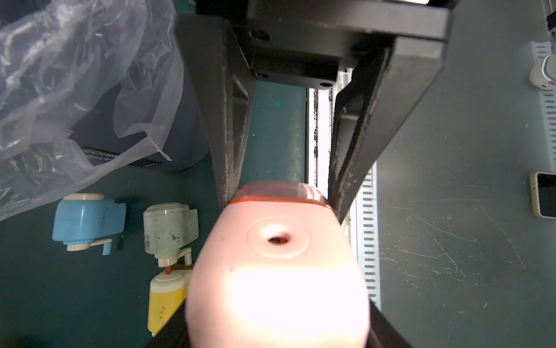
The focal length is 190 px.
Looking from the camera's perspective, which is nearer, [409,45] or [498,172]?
[409,45]

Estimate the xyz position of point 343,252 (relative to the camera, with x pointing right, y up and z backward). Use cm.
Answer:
(2.2, -2.6, -6.3)

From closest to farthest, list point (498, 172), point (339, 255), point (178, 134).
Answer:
point (339, 255), point (178, 134), point (498, 172)

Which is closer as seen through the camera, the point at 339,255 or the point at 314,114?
the point at 339,255

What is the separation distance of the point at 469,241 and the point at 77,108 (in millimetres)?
542

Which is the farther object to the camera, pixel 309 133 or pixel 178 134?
pixel 309 133

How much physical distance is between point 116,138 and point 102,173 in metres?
0.031

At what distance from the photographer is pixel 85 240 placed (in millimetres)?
293

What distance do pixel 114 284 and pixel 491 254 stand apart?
67.4 centimetres

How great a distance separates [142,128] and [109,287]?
0.344 metres

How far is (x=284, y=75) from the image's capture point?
0.107 m

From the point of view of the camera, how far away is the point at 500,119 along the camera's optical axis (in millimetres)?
378

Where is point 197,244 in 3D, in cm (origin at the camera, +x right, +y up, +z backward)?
(-14.2, -13.1, -35.5)

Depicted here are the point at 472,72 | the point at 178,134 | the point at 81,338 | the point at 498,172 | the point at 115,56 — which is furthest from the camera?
the point at 472,72

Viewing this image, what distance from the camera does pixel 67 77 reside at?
3.68 inches

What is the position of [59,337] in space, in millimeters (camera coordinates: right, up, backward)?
(-371, -273, -335)

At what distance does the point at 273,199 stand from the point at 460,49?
0.549 meters

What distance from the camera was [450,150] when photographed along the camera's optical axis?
371 millimetres

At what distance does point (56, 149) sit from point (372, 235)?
412 mm

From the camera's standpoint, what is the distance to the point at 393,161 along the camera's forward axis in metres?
0.369

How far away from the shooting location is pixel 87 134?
0.146 m

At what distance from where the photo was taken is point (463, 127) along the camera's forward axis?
37.7 cm

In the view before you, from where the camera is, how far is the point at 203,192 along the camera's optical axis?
367mm
